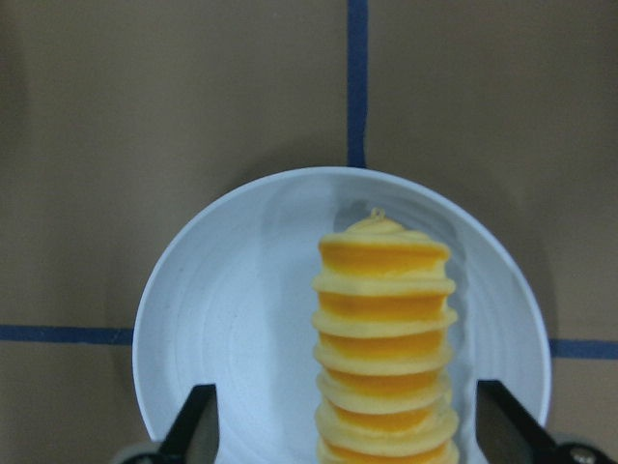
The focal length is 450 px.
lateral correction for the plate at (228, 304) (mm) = left: 57
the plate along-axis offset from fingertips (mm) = 83
